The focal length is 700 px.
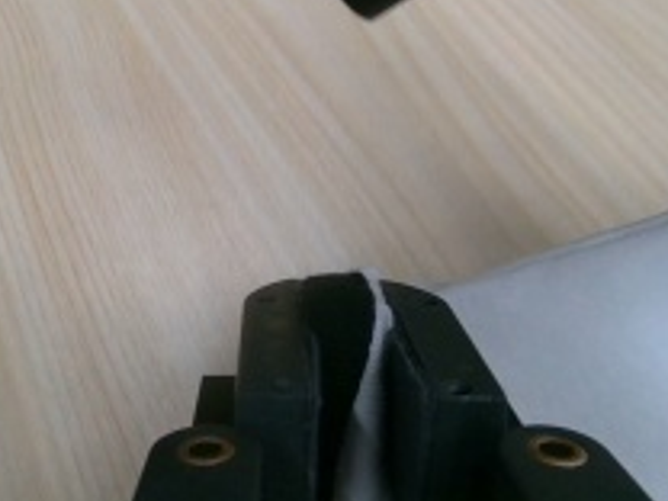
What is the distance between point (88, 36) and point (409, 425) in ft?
0.498

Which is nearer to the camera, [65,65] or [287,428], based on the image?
[287,428]

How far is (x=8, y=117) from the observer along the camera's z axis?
0.167m

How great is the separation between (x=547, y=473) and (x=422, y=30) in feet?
0.552

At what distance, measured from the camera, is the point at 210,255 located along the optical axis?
0.154 meters

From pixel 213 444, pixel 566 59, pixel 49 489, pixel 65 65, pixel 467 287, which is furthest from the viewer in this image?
pixel 566 59

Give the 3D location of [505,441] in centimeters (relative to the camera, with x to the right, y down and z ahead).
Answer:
(1.8, 2.0, 7.5)

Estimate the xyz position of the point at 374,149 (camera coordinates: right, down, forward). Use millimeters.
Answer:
(10, -25, 181)

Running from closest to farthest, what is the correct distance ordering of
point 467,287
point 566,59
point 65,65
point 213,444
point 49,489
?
1. point 213,444
2. point 49,489
3. point 467,287
4. point 65,65
5. point 566,59

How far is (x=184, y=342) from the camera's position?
140 mm

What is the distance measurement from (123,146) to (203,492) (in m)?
0.122

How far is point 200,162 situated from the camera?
169 mm

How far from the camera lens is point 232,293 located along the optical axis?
14.9 centimetres

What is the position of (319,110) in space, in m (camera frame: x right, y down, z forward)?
(-0.004, -0.036, 0.186)

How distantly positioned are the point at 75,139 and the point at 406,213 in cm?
8.2

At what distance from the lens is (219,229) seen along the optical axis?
158mm

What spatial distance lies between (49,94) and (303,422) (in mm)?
133

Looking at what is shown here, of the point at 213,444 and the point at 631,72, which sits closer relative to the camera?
the point at 213,444

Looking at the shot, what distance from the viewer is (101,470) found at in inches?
4.81

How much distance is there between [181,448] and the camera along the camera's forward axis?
2.76 inches

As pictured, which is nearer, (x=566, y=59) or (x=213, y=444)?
(x=213, y=444)

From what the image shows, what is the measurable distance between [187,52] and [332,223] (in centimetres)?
6.6

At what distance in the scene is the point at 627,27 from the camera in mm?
232
